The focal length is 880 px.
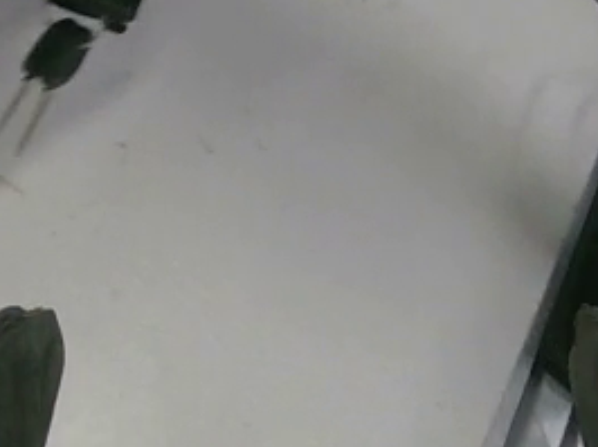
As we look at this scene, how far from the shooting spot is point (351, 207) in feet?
1.45

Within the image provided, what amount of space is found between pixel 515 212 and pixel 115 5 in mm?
283

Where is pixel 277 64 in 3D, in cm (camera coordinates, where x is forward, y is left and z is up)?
(46.8, 1.1, 8.5)

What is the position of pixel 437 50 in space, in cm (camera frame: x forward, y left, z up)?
(55.3, -8.7, 10.9)

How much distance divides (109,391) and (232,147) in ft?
0.47

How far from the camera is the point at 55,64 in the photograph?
0.30 metres

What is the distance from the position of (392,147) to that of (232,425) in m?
0.20

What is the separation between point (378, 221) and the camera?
0.45m

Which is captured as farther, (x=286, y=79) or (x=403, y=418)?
(x=286, y=79)

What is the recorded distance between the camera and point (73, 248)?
13.85 inches

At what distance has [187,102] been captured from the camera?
0.42 metres

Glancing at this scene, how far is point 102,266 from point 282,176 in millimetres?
110

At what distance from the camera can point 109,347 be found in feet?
1.11

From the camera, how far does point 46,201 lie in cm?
35.6

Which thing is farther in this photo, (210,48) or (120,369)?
(210,48)

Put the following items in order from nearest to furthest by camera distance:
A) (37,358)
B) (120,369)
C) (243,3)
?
1. (37,358)
2. (120,369)
3. (243,3)

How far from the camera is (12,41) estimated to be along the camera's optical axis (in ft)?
1.27

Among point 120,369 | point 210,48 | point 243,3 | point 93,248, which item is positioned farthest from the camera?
point 243,3

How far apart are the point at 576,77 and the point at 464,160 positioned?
0.17 metres

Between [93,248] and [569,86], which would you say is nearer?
[93,248]

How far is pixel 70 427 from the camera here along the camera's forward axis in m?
0.31

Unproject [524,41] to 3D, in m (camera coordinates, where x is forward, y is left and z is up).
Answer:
(0.613, -0.158, 0.127)

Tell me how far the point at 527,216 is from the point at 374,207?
4.42 inches
